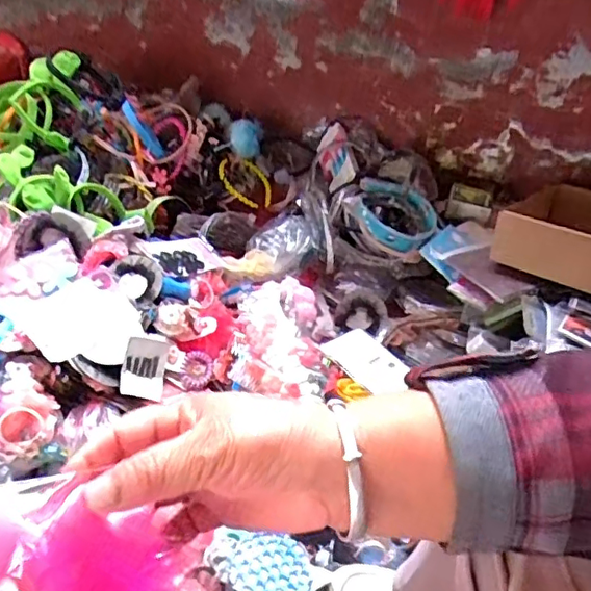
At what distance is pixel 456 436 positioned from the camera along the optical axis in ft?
0.89

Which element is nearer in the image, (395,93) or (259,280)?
(259,280)

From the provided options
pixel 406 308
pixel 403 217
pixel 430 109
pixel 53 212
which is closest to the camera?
pixel 53 212

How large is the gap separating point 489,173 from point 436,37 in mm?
323

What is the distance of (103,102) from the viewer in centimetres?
112.7

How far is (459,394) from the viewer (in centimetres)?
28.4

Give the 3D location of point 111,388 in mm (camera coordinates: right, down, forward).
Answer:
(-250, 127, 809)

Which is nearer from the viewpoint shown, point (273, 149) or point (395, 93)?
point (395, 93)

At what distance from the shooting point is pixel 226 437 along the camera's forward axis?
0.26 metres

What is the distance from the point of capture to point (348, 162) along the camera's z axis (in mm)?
1225

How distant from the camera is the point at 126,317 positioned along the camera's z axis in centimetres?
86.1

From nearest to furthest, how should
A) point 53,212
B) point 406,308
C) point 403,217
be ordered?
point 53,212 < point 406,308 < point 403,217

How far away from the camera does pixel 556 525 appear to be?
10.81 inches

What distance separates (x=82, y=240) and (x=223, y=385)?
0.32 meters

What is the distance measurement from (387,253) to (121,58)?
0.93 m

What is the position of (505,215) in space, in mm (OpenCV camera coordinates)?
(323, -123, 915)

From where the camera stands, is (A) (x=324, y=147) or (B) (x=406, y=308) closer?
(B) (x=406, y=308)

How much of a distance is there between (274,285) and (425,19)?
2.065ft

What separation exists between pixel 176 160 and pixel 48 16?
61.7 centimetres

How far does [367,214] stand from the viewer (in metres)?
1.03

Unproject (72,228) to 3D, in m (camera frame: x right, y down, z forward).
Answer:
(-0.351, -0.105, 0.933)

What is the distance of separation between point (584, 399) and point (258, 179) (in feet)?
3.69

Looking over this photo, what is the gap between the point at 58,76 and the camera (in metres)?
1.07
